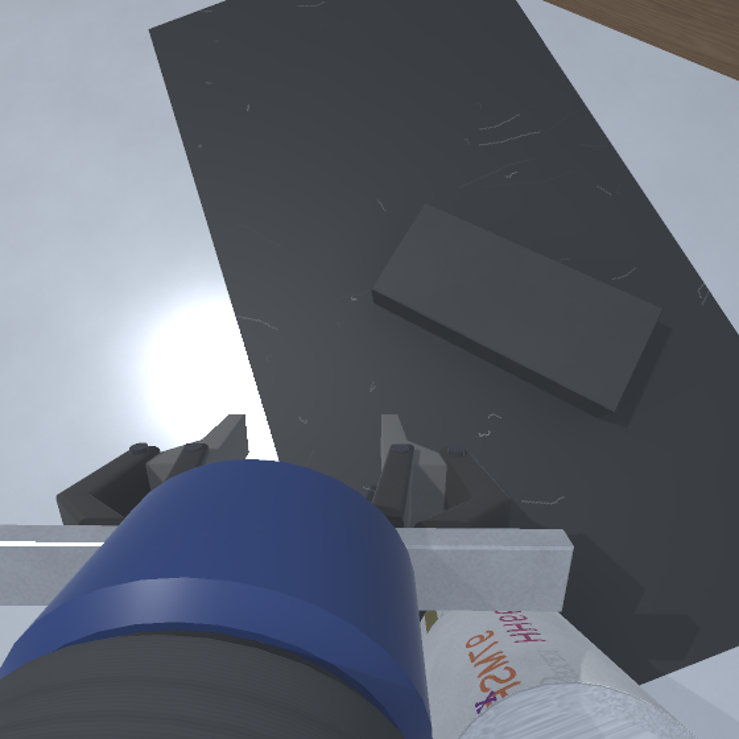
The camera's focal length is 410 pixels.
Prompt: By how much does the camera's distance to point column 710, row 609 exceed its distance to the can seen at column 531, row 681? Answer in centimeters. Digits only.
Response: 8.8

Prompt: From the viewpoint of this shot, is point column 529, row 341 under 10 cm away? Write 1 for yes and 0 for no.
Response: 0

Prompt: From this vantage point, how far off is point column 297, row 483? Answer in centimeters. Digits only.
Response: 6.7

Prompt: distance from the can seen at column 531, row 681 to point column 297, row 483? Answer in centimeters. Digits only.
Response: 8.2

Prompt: In three-dimensional space, how far apart are point column 544, row 197 and point column 698, row 355? Answer in centimeters. Digits only.
Response: 12.1

Prompt: Could you tell me how far apart point column 529, row 341 and point column 541, row 296 really are? Answer in centimeters. Digits only.
Response: 2.5

